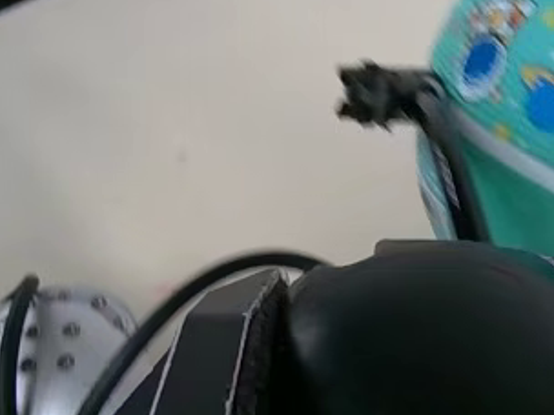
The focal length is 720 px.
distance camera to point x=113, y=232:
0.43 metres
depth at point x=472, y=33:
0.23 metres
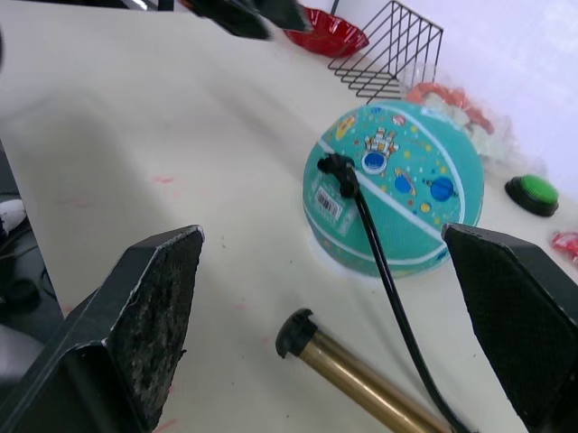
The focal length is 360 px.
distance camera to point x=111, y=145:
0.41 metres
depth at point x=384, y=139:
0.31 metres
